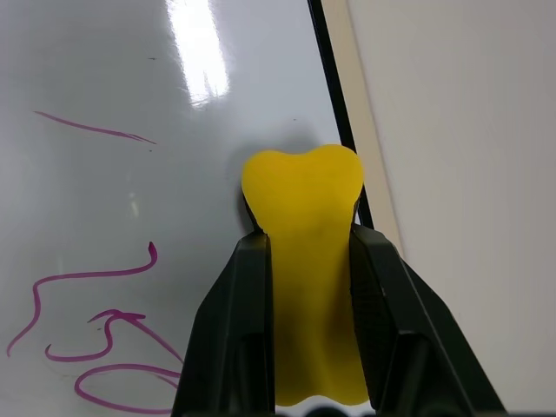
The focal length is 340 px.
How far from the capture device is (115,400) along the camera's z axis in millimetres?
120

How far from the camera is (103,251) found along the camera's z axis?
11.1cm

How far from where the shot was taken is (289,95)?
0.354 feet

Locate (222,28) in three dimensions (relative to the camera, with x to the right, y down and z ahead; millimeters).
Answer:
(-15, -54, 102)

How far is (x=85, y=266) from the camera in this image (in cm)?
11.0

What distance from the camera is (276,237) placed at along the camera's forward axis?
0.296 feet

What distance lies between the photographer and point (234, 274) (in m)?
0.074

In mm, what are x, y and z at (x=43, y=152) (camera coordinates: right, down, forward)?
(-69, -17, 102)

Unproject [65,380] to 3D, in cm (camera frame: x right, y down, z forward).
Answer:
(-7.1, 5.8, 11.5)

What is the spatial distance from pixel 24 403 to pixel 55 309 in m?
0.034

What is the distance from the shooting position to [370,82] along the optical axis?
116 mm

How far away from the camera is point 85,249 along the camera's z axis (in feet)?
0.359

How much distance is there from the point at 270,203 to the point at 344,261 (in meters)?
0.024

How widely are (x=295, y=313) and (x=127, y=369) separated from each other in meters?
0.071

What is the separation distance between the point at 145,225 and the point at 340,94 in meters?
0.077

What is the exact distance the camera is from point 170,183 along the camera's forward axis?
0.109 metres

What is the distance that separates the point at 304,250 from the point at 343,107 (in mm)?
53

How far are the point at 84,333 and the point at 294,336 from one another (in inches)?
2.90
